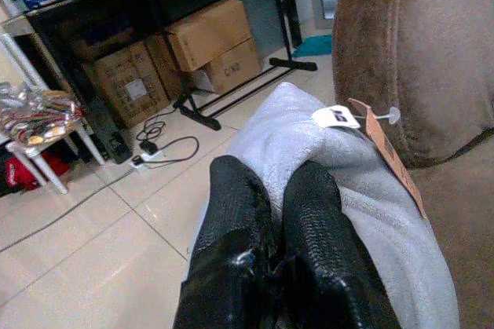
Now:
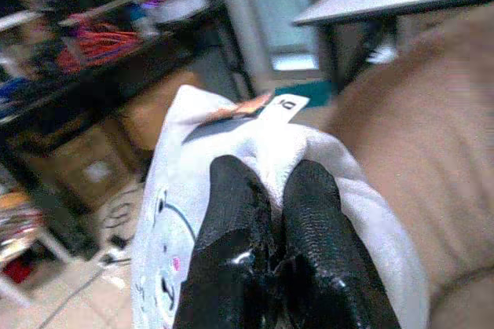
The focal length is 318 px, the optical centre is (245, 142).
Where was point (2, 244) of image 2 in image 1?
[45, 127]
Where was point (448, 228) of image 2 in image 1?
out of view
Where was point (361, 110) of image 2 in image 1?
out of view
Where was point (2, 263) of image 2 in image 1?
[44, 144]
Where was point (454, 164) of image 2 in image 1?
out of view
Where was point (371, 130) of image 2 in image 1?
out of view
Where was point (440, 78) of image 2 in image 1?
out of view
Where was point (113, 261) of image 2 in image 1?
[144, 161]
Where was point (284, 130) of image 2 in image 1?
moved
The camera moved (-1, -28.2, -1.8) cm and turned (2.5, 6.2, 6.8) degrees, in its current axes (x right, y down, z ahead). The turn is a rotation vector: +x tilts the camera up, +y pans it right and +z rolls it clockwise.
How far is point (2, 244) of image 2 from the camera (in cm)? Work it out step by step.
Same point in image 1: (45, 127)
Lens distortion: small
With the camera's turn undone = (45, 127) rotated by (-2.5, -6.2, -6.8) degrees = (-6, 168)
Shift in y = 168 - 244 = -76 px
Pixels from centre = 168 - 142 = 26 px
Depth = (focal length · move down - pixels from centre · move ahead) / shift = (318 · (-28.2) - 26 · (-1.8)) / (-76) = (-8967.6 - (-46.8)) / (-76) = -8920.8 / (-76) = 117.4 cm
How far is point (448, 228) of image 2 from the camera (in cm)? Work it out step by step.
Same point in image 1: out of view, so can't triangulate
Depth ≈ 44.6 cm
